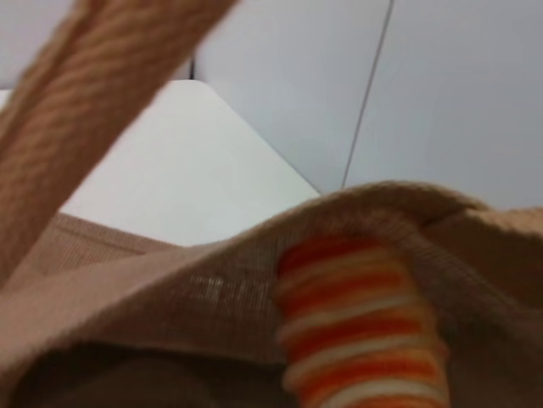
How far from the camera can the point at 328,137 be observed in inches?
20.86

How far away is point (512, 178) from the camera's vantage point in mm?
354

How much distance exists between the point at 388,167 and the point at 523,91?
14.2 centimetres

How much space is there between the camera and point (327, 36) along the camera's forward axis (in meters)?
0.505

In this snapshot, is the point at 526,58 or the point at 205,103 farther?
the point at 205,103

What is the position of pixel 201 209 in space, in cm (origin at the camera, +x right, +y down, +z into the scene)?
(-7.4, 0.4, 49.9)

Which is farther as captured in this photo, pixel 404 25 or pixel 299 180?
pixel 299 180

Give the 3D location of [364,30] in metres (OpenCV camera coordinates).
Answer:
(0.077, -0.154, 0.456)

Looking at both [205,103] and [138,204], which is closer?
[138,204]

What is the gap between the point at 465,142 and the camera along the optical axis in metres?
0.382

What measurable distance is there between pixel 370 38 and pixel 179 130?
287 mm

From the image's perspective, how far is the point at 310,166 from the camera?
57.1cm

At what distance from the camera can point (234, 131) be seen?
0.663 m

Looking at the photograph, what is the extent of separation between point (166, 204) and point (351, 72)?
0.216m

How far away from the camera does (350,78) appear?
48.3cm

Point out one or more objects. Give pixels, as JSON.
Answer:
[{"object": "bread", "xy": [360, 320]}]

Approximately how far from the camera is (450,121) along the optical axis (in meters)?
0.389

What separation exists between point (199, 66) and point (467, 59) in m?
0.516
